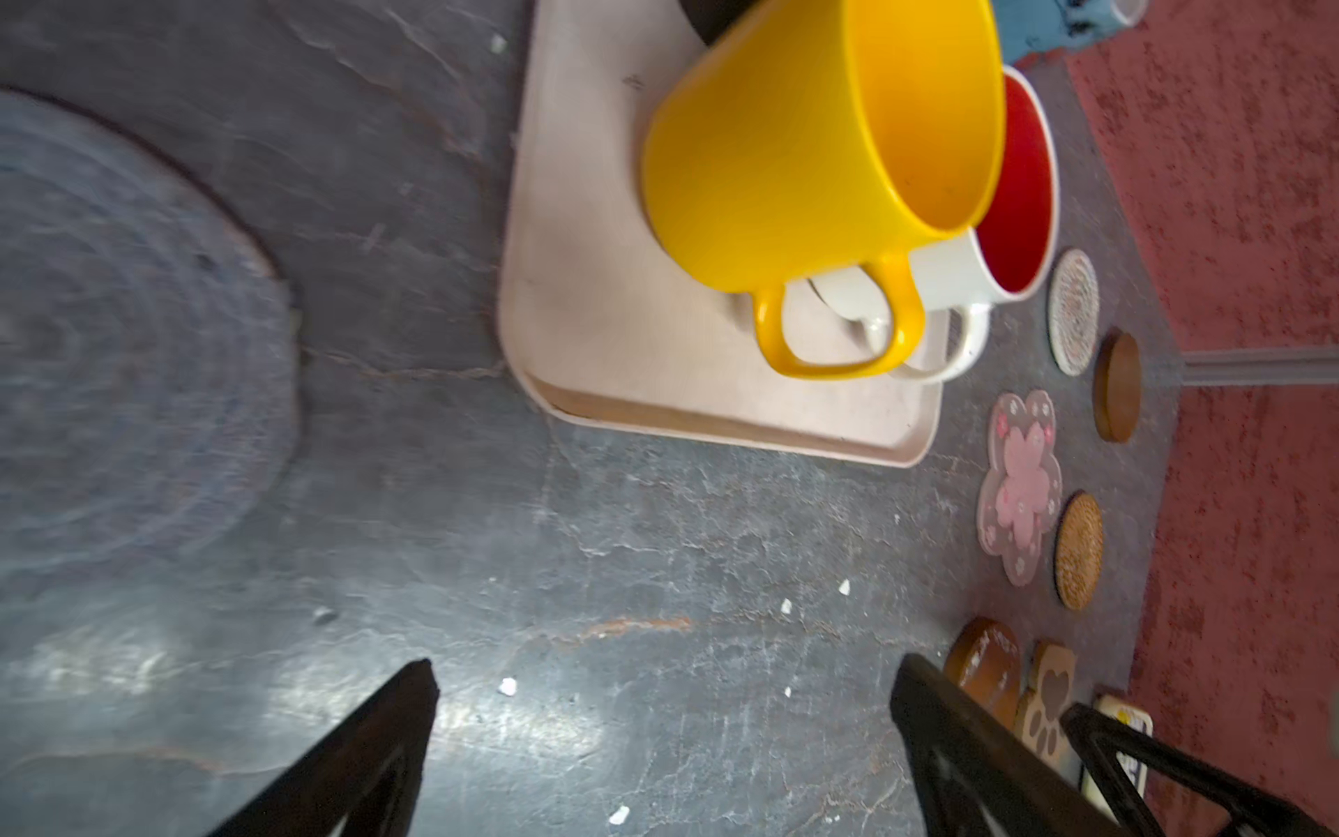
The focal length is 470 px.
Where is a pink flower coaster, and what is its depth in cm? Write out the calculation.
Position in the image: (1020, 489)
Edges: (1009, 579), (1035, 391)
Apparent span = √((1035 - 1009)² + (579 - 391)²) = 190 px
True span ≈ 14.9 cm
Depth = focal length · true span / apparent span = 470 · 14.9 / 190 = 36.9 cm
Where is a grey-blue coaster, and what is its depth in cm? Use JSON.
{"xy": [146, 333], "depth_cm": 11.9}
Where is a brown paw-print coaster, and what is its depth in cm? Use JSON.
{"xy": [1048, 699], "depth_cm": 42.8}
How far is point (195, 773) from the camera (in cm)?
12.7
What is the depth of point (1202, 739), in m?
0.564
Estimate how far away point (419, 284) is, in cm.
15.1
